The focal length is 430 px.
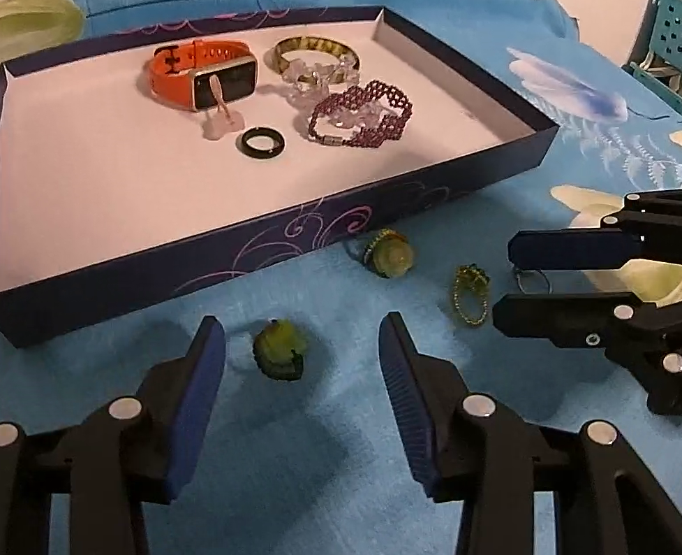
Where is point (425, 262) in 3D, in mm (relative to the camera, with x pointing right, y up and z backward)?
(37, 6, -185)

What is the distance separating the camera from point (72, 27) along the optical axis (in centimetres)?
25.1

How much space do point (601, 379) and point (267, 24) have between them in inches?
11.84

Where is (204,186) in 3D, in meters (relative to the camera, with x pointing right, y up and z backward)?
(-0.062, 0.041, -0.186)

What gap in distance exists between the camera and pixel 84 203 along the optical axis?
16.4cm

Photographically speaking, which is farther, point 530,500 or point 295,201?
point 295,201

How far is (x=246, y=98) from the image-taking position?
233 mm

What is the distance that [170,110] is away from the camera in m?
0.213

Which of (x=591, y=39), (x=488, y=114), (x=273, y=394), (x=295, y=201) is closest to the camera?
(x=273, y=394)

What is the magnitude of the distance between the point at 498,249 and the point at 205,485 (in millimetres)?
162

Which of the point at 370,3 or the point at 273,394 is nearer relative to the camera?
the point at 273,394

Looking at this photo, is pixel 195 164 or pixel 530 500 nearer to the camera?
pixel 530 500

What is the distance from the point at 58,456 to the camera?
6.5cm

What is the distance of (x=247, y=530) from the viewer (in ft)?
0.359

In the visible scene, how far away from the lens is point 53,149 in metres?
0.177

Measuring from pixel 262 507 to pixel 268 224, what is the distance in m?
0.093

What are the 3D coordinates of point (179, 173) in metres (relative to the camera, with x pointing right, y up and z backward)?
(-0.075, 0.048, -0.187)

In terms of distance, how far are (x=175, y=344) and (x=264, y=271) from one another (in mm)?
46

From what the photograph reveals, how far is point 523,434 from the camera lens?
74 mm

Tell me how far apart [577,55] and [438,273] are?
46.1 cm

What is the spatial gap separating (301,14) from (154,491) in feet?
1.029

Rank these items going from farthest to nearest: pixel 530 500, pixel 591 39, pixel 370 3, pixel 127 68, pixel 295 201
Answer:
pixel 591 39 → pixel 370 3 → pixel 127 68 → pixel 295 201 → pixel 530 500

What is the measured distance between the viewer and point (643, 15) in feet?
2.256
